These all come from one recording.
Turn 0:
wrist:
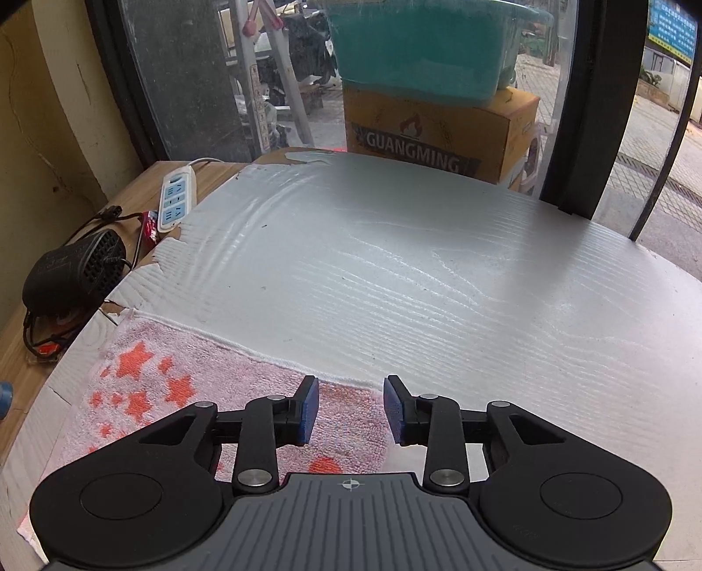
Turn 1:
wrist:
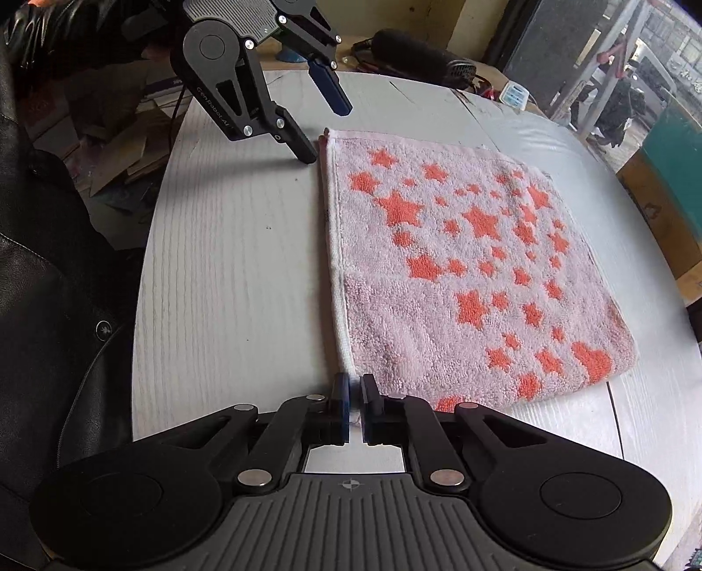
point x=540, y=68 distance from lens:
638 mm
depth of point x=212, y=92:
150 mm
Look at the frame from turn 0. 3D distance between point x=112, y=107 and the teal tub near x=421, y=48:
600 mm
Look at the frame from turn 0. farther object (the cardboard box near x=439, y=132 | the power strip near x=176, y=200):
The cardboard box
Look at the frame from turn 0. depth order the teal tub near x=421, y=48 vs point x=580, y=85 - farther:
The teal tub near x=421, y=48
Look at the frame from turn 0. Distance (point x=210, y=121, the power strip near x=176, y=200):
244 mm
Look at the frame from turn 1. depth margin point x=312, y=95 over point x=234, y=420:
220 mm
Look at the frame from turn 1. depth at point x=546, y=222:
261 mm
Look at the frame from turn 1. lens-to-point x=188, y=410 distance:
149 mm
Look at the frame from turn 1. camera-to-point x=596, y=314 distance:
223 mm
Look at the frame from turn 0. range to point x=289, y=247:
292 mm
